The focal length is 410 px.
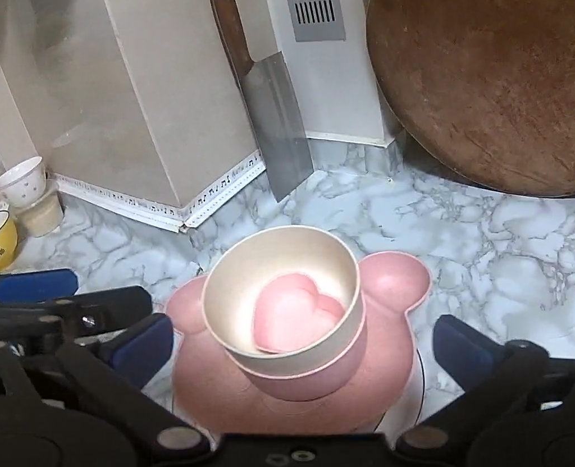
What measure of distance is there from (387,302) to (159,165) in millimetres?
290

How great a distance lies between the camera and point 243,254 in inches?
12.67

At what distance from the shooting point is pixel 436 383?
313 mm

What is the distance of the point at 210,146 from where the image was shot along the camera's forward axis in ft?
1.66

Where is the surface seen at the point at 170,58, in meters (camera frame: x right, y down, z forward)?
(-0.131, -0.192, 0.423)

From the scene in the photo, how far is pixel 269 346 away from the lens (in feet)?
1.00

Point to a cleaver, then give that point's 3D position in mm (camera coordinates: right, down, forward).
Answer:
(280, 119), at (-10, -157, 566)

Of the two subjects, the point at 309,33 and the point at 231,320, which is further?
the point at 309,33

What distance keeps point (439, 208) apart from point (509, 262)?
0.416 ft

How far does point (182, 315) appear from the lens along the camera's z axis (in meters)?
0.38

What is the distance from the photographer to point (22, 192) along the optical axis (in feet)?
2.07

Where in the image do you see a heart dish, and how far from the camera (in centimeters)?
(291, 316), 31.8 centimeters

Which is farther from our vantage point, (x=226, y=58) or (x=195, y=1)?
(x=226, y=58)

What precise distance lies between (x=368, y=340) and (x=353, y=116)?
0.34 m

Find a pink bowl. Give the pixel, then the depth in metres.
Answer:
[314, 386], 0.284 metres

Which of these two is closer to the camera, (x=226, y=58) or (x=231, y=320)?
(x=231, y=320)

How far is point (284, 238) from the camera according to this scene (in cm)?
32.0

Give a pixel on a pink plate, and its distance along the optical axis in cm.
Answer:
(387, 282), 36.2 cm

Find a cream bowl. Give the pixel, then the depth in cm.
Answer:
(258, 282), 32.6 cm

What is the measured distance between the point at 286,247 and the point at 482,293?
0.21m

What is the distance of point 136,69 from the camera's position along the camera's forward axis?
0.39 m

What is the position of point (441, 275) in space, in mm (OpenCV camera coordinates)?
(158, 44, 412)
